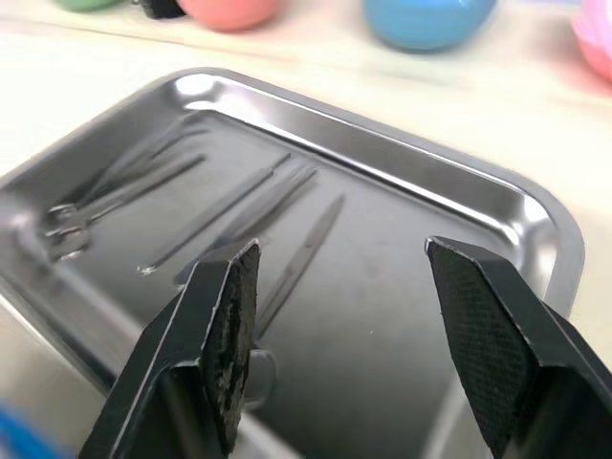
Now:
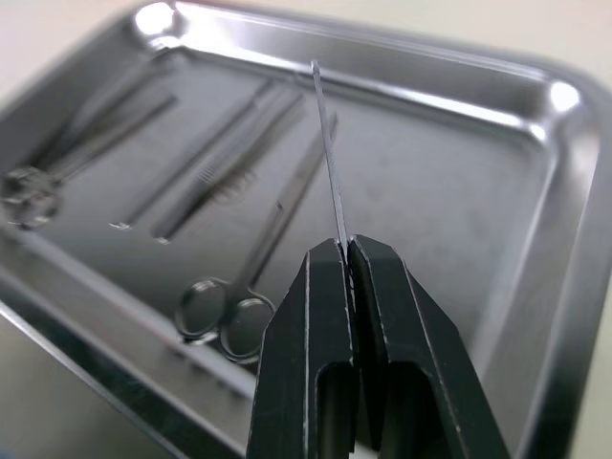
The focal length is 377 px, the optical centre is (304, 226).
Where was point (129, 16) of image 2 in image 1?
[173, 81]
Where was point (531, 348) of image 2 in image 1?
hidden
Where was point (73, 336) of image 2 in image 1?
[97, 365]
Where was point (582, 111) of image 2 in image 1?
[549, 225]
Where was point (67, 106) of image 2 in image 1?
[107, 151]
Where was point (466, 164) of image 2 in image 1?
hidden
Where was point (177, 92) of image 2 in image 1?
[206, 152]
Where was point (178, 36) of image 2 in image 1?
[213, 102]
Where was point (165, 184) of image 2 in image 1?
[189, 235]
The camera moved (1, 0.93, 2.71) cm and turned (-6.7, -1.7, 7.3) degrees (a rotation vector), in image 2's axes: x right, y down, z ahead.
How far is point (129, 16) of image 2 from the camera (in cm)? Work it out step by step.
Same point in image 1: (173, 81)
Lens distortion: small
Without the rotation = (173, 81) rotated by (6.7, 1.7, -7.3) degrees = (158, 48)
Parallax in y = 48 - 16 = 32 px
Pixels from centre = 48 - 226 = -178 px
Depth = (focal length × move down - pixels from centre × move ahead) / parallax = (377 × 0.93 - (-178) × 2.71) / 32 = (350.61 - (-482.38)) / 32 = 832.99 / 32 = 26.0 cm
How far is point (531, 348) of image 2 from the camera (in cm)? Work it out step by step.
Same point in image 1: hidden, so can't triangulate
Estimated depth ≈ 10.6 cm
